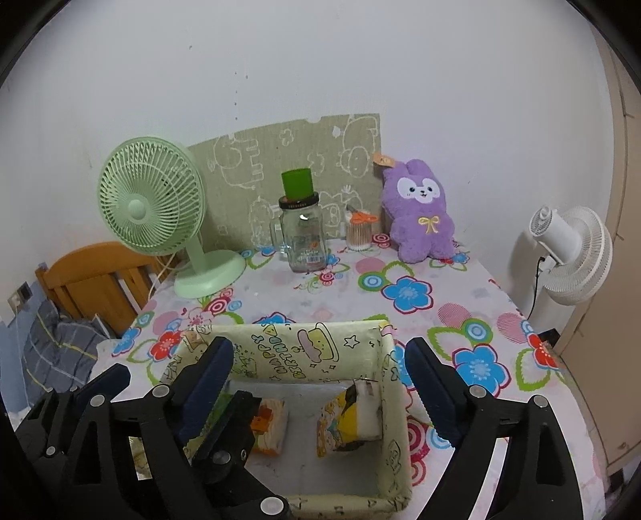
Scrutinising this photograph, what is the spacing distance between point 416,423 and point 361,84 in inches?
22.52

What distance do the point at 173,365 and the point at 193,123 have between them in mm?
503

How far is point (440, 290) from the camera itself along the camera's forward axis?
0.365 metres

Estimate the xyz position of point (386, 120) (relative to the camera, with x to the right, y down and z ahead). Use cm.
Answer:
(14.3, -32.4, 43.5)

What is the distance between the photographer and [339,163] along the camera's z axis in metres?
0.490

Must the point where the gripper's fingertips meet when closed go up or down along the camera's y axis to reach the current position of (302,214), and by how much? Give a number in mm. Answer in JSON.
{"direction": "up", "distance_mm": 135}

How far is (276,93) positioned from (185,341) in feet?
1.574

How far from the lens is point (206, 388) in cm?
8.0

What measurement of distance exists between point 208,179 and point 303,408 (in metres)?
0.508

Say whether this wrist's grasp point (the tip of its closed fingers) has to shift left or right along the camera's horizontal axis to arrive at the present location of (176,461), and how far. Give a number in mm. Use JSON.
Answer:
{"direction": "left", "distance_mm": 38}

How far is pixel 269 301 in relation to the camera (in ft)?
1.333

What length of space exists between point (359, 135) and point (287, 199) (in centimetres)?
22.2

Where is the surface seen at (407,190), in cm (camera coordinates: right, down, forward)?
(17.0, -15.9, 43.1)

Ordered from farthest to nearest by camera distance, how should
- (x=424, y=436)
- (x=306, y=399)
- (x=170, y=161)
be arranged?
(x=170, y=161) → (x=306, y=399) → (x=424, y=436)

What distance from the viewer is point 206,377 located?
82mm

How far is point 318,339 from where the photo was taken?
0.690ft

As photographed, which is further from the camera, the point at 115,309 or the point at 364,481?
the point at 115,309

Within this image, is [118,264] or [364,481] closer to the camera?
[364,481]

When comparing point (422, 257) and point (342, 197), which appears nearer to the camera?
point (422, 257)

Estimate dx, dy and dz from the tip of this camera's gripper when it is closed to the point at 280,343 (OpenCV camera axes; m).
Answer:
(-0.036, 0.028, 0.089)

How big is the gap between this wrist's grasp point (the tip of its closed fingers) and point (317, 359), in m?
0.103

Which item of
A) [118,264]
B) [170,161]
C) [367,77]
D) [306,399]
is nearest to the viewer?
[306,399]

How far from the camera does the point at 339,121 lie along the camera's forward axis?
1.444ft

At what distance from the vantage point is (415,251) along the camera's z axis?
0.426 metres

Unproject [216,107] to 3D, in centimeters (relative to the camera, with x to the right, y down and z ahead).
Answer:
(-22.1, -36.0, 40.8)

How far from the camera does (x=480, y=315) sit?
11.96 inches

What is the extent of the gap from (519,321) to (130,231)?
2.066 feet
